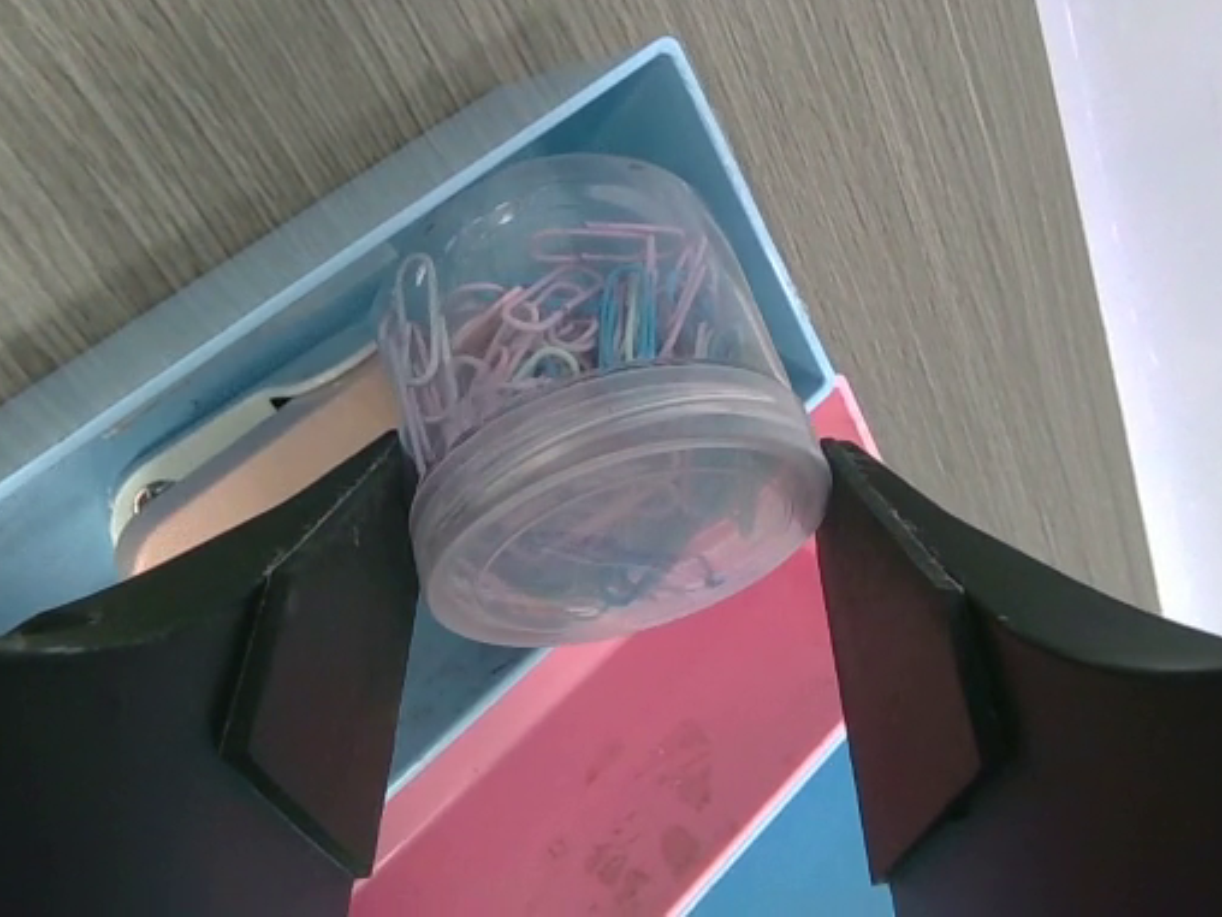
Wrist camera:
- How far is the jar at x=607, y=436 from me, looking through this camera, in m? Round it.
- 0.11 m from the camera.
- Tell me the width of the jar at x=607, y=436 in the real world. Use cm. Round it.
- 5 cm, roughly.
